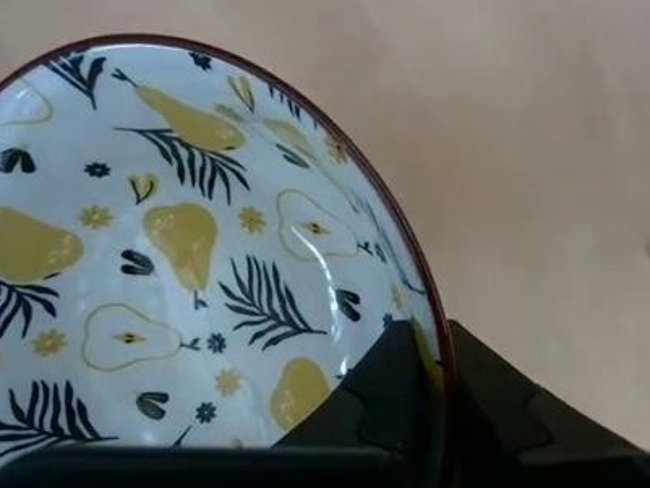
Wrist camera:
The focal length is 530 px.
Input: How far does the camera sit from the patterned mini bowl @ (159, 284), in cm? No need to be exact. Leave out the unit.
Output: 14
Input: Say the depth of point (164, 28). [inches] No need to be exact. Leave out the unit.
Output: 9
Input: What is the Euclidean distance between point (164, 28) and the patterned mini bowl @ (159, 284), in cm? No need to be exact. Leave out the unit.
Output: 14
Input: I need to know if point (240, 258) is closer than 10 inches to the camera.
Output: yes
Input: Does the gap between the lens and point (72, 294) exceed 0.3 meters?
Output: no
